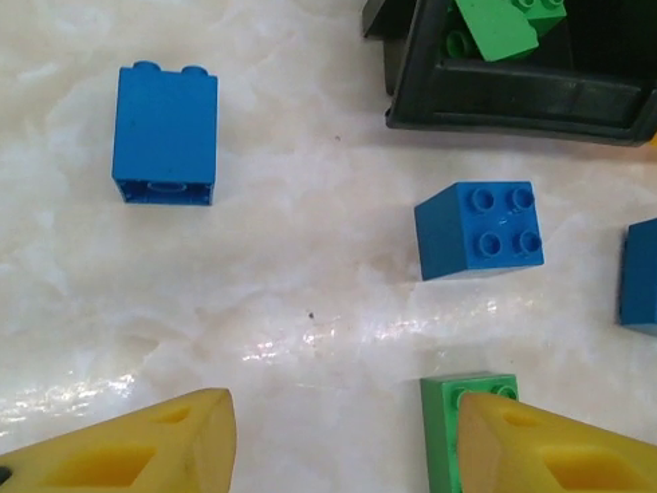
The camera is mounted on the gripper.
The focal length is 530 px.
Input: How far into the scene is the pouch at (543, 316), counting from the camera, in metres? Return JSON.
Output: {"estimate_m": null}
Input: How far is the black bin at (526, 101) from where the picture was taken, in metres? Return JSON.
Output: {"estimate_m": 0.203}
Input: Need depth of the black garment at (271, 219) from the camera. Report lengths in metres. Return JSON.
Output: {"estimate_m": null}
